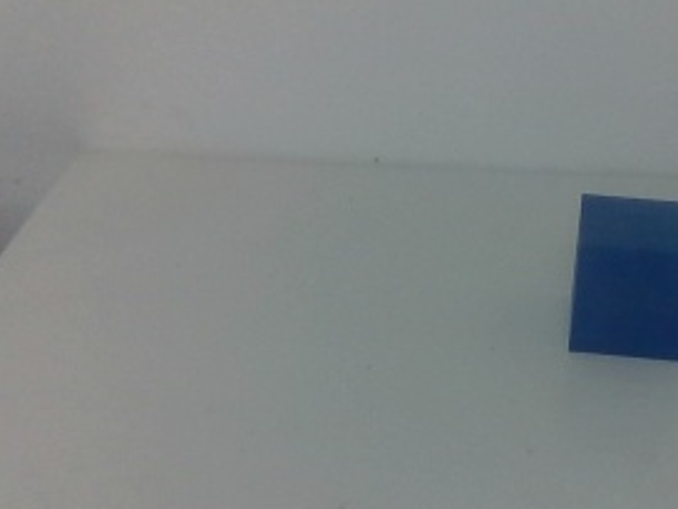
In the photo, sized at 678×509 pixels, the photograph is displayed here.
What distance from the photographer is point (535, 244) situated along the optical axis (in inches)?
21.87

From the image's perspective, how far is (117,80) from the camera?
64.8 centimetres

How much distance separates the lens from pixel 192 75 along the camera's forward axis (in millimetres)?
640

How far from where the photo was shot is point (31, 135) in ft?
2.199

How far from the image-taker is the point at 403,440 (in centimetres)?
41.4

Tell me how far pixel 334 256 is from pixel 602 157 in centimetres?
17.9

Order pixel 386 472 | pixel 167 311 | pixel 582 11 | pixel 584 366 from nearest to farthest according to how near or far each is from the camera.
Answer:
pixel 386 472 < pixel 584 366 < pixel 167 311 < pixel 582 11

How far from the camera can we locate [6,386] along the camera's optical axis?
460 mm

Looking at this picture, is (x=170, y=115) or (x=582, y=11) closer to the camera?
(x=582, y=11)

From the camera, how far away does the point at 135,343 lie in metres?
0.484

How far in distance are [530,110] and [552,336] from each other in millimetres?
186

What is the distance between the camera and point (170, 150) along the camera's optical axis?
0.663 metres

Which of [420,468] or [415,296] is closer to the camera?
[420,468]

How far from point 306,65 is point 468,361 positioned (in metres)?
0.234

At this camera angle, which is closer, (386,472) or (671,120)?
(386,472)

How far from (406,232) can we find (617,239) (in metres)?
0.155

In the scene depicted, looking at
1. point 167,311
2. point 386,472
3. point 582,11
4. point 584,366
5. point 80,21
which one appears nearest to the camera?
point 386,472

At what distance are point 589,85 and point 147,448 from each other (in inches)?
12.86

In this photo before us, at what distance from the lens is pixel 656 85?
60.6 centimetres

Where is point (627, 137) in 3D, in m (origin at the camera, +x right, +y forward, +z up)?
(0.161, 0.622, 0.066)

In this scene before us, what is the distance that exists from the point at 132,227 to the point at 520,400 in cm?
24.1

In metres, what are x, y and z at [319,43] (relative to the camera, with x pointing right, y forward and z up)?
(-0.010, 0.622, 0.114)

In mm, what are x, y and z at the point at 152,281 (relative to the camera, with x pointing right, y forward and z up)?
(-85, 533, -13)
